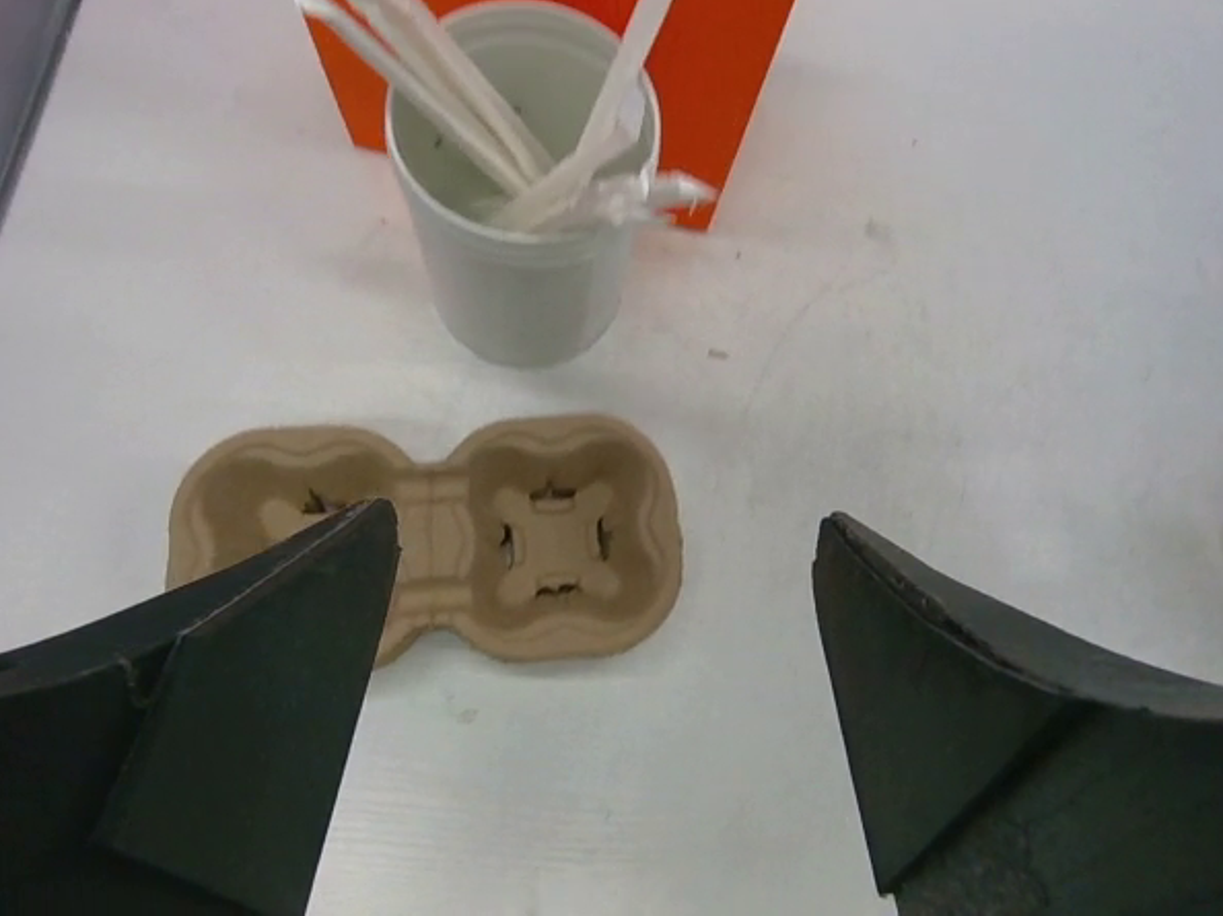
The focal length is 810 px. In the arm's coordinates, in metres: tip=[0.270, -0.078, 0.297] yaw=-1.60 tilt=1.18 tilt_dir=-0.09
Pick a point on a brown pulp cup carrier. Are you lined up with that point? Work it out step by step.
Brown pulp cup carrier: at (540, 534)
Where the gripper would land if lowered straight down: (556, 608)
Offset right in the picture ≈ -0.007 m
Offset up in the picture ≈ 0.038 m
Picture right, in the arm's axes = (cos(yaw), sin(yaw)) = (cos(-1.60), sin(-1.60)) = (-0.029, -1.000)
Picture up, in the arm's axes = (-sin(yaw), cos(yaw)) = (1.000, -0.029)
Move = offset right × picture right + offset up × picture up = -0.007 × (-0.029, -1.000) + 0.038 × (1.000, -0.029) = (0.038, 0.006) m
Target = tip + move = (0.270, -0.078) + (0.038, 0.006) = (0.308, -0.072) m
Distance to move = √(0.038² + 0.006²) = 0.038 m
Lined up (within 0.02 m)? 0.038 ≥ 0.02, so no
